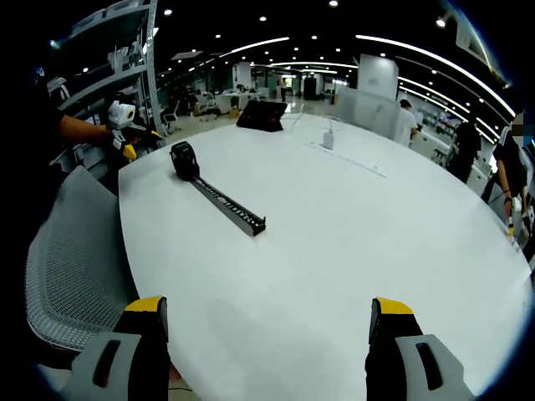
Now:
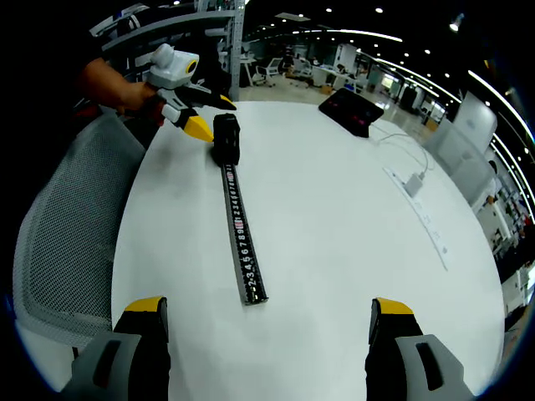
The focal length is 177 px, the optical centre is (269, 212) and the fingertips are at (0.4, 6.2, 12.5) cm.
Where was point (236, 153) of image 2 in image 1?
[196, 167]
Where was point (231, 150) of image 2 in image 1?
[192, 167]
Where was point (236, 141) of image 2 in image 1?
[194, 159]
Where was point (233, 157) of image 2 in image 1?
[195, 171]
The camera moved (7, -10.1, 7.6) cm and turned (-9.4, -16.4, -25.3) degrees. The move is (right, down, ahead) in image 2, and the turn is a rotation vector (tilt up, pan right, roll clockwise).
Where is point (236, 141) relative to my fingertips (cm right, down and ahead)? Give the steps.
Same point in image 1: (194, 159)
Lens distortion: too large to triangulate
Estimated depth ~ 29.5 cm
Right of the camera ~ -6.0 cm
Down from the camera ~ -12.6 cm
From the fingertips = (right, down, depth) - fingertips = (-6.0, -12.6, 29.5) - (0.4, 6.2, 12.5) = (-6.4, -18.8, 17.0) cm
Between the fingers? no
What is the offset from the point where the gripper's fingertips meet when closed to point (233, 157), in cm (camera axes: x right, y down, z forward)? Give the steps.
Same point in image 1: (195, 171)
Lens distortion: too large to triangulate
Estimated depth ~ 30.4 cm
Right of the camera ~ -6.5 cm
Down from the camera ~ -9.9 cm
From the fingertips = (right, down, depth) - fingertips = (-6.5, -9.9, 30.4) - (0.4, 6.2, 12.5) = (-6.9, -16.1, 17.9) cm
Between the fingers? no
